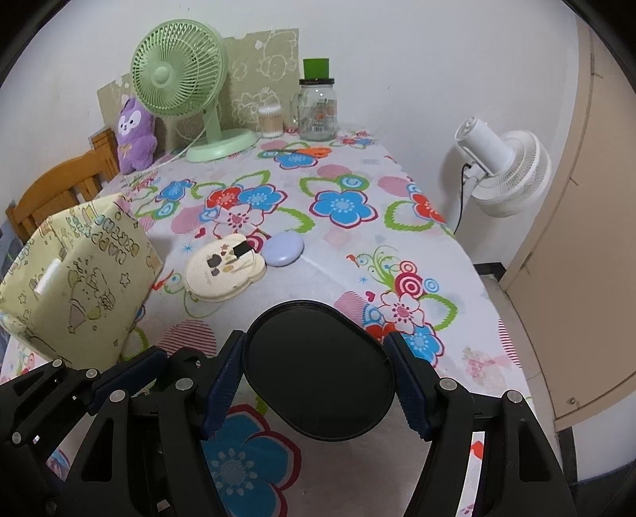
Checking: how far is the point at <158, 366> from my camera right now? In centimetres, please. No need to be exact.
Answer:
11 cm.
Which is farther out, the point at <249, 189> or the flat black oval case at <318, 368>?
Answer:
The point at <249, 189>.
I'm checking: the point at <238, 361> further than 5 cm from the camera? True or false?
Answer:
True.
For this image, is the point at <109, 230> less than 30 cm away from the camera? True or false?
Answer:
True.
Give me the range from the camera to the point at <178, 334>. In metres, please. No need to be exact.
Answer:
0.18 m.
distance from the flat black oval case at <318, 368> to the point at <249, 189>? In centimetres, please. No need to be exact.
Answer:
30 cm.
